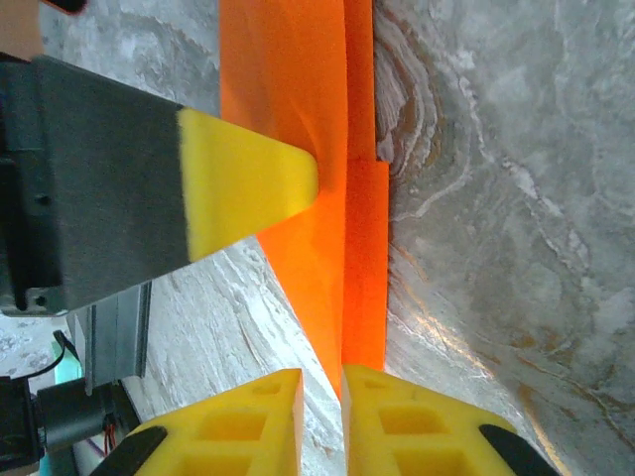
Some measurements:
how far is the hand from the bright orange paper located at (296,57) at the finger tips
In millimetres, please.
About 107 mm
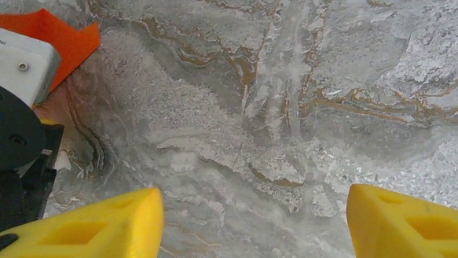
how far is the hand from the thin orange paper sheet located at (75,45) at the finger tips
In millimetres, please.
About 282 mm
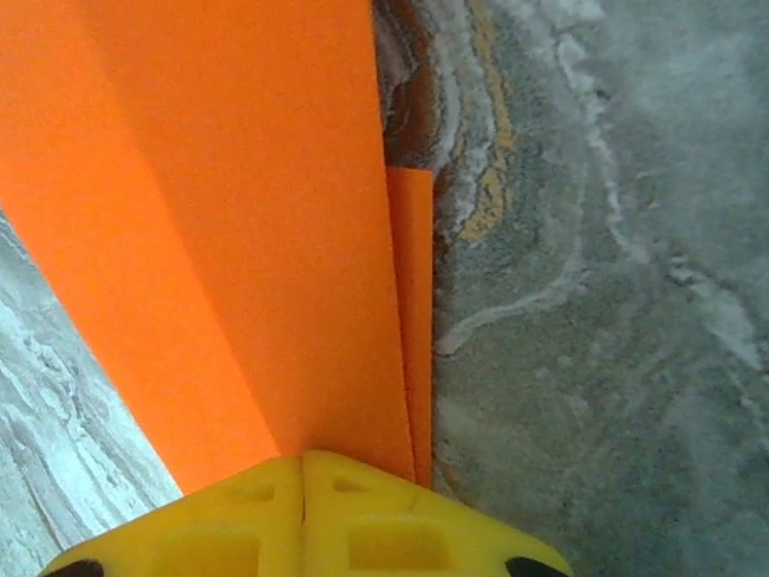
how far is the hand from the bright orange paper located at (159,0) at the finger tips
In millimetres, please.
About 72 mm
